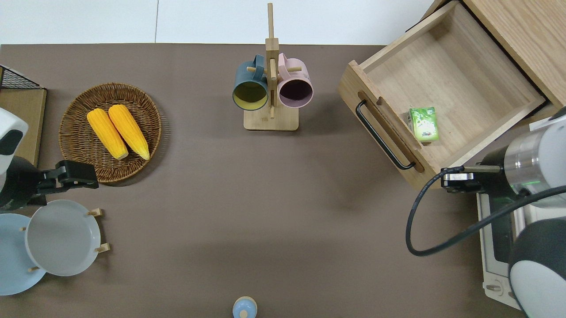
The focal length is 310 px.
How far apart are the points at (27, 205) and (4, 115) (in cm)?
20.2
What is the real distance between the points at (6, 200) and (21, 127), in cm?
9.4
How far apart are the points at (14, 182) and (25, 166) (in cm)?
2.9
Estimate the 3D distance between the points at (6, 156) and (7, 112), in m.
0.05
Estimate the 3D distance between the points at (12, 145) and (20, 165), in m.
0.05
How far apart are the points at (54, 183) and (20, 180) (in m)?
0.06
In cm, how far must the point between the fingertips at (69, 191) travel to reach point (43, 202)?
4.3
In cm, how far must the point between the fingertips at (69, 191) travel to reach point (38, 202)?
4.5
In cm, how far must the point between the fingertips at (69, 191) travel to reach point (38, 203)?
4.6
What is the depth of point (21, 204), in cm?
39.6
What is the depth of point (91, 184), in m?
0.50
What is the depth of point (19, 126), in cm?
34.9
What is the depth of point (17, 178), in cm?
37.6
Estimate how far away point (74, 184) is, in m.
0.47
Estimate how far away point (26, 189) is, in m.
0.39
